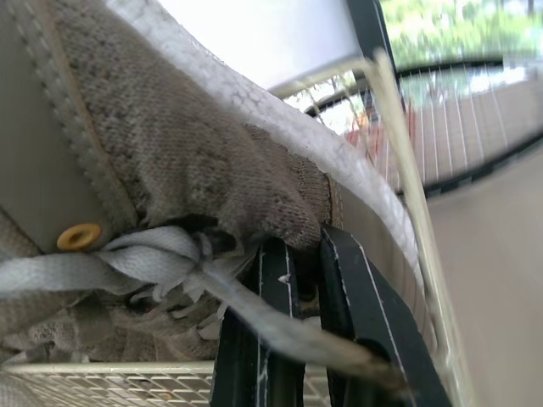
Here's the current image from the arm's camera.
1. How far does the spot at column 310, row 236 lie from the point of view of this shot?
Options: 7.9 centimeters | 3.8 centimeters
7.9 centimeters
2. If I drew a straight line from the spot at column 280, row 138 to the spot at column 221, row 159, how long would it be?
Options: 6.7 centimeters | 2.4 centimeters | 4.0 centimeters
4.0 centimeters
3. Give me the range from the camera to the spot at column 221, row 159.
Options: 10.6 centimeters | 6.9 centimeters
6.9 centimeters
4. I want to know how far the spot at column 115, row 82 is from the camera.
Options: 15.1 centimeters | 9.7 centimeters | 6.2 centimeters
6.2 centimeters
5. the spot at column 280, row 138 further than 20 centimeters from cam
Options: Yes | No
No
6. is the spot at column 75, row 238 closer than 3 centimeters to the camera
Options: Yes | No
No
